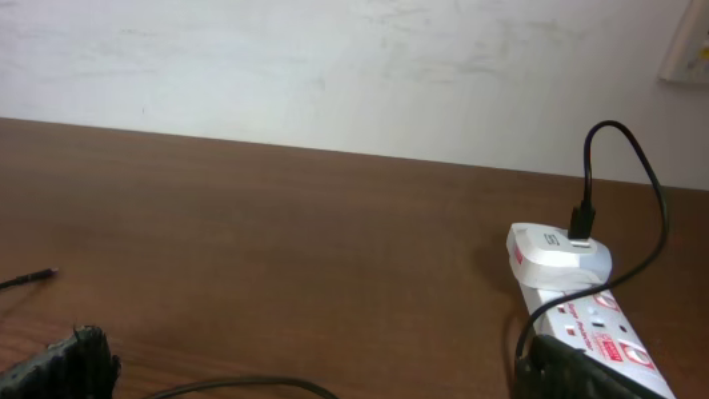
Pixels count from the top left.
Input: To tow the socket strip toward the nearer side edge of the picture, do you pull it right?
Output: Yes.
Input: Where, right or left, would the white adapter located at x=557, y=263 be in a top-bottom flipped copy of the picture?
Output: Right.
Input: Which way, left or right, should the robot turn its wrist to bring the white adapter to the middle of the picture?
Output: Right.
